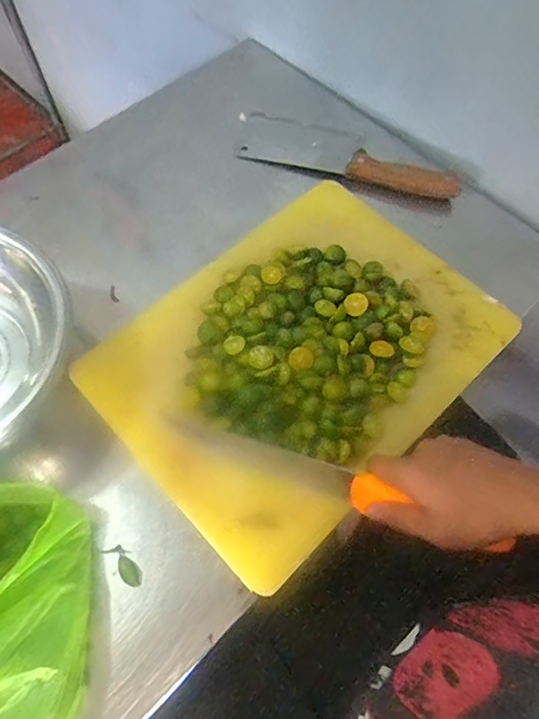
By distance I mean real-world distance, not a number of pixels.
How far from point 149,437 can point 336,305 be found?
23.9 cm

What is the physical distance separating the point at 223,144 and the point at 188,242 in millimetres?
149

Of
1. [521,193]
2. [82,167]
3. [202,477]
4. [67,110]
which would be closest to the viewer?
[202,477]

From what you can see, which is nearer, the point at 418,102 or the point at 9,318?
the point at 9,318

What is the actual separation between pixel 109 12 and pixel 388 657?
3.681 ft

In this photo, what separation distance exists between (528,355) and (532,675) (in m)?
0.63

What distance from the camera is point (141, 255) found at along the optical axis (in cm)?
63.1

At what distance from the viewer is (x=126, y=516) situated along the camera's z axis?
47.2cm

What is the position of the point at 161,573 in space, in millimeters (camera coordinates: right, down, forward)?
(-99, 196, 459)

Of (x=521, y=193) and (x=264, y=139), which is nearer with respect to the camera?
(x=521, y=193)

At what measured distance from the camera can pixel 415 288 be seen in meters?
0.56

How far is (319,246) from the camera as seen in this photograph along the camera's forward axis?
1.925 feet

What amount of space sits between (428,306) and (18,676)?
1.666 ft

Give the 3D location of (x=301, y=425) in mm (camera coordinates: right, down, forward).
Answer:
(31, 64, 484)

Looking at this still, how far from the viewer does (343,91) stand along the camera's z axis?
71.2 cm

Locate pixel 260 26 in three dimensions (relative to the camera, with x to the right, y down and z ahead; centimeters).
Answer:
(-1.3, -49.4, 74.2)

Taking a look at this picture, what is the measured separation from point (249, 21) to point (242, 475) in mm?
679

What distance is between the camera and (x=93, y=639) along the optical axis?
0.43 meters

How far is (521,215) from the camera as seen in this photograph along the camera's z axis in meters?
0.63

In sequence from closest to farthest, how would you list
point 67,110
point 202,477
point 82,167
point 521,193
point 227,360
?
point 202,477
point 227,360
point 521,193
point 82,167
point 67,110

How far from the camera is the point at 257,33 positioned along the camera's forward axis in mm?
761

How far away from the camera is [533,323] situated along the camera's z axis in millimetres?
751

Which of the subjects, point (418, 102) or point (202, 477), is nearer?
point (202, 477)
